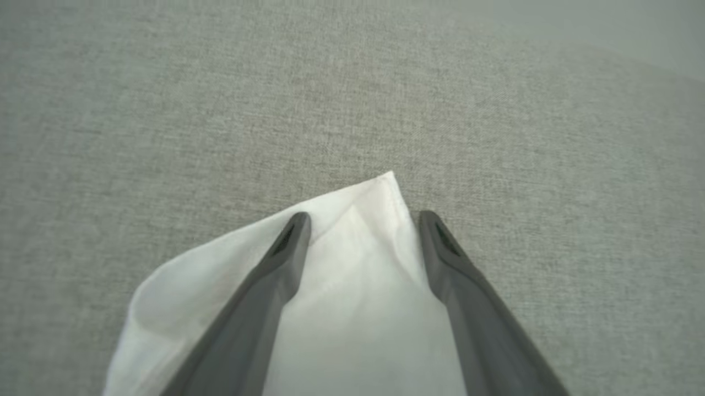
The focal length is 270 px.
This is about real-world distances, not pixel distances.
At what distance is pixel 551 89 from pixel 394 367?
0.578 ft

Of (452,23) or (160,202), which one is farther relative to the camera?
(452,23)

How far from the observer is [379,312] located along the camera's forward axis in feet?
0.327

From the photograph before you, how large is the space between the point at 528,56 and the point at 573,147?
0.210ft

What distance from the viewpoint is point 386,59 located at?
0.143 m

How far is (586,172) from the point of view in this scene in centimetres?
14.5

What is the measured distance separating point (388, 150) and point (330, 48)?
0.207 ft

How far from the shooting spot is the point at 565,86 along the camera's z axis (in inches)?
6.48

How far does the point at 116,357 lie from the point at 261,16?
15.8 cm

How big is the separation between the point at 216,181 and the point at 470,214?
0.110 m

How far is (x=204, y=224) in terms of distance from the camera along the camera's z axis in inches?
4.02

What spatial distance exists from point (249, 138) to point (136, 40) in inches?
2.81

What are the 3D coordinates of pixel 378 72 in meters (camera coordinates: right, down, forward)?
(0.014, -0.064, 0.139)

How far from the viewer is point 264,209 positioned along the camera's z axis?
0.108m

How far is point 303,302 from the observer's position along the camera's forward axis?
0.324 feet

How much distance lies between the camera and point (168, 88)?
0.115 m

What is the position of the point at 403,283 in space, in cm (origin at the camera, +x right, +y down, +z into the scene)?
(1.9, 3.2, 10.0)

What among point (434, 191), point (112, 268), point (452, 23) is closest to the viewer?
point (112, 268)

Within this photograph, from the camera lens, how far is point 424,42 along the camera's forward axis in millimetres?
153

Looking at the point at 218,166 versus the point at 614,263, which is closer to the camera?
the point at 218,166

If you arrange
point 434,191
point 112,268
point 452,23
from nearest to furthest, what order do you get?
point 112,268
point 434,191
point 452,23

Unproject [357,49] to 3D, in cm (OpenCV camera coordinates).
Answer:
(0.3, -7.7, 14.1)

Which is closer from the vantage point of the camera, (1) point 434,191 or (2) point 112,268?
(2) point 112,268
